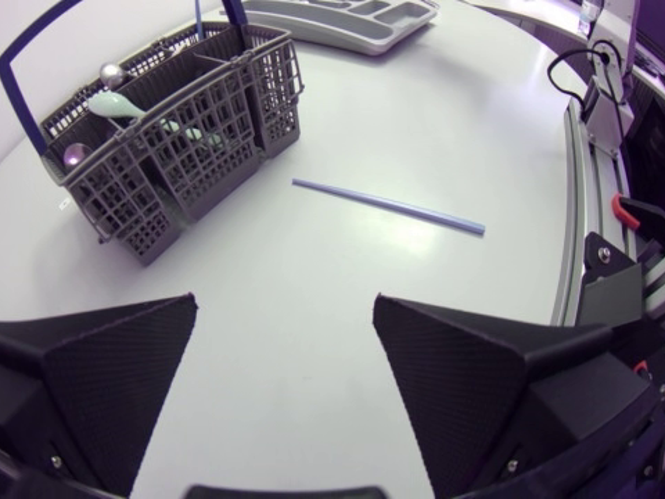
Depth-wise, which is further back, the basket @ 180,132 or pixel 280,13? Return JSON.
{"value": "pixel 280,13"}

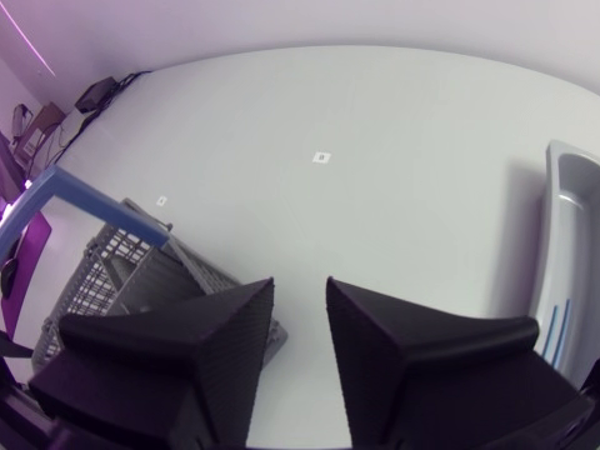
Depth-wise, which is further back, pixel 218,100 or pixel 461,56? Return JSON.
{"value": "pixel 218,100"}

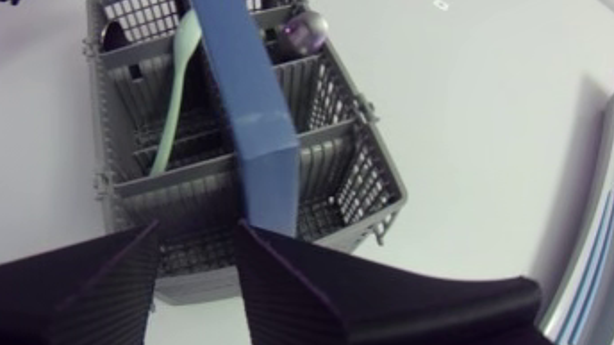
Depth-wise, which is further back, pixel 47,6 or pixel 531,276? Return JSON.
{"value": "pixel 47,6"}

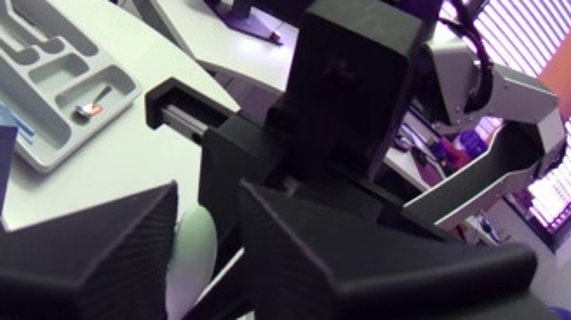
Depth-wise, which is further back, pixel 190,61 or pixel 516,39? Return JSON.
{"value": "pixel 516,39"}

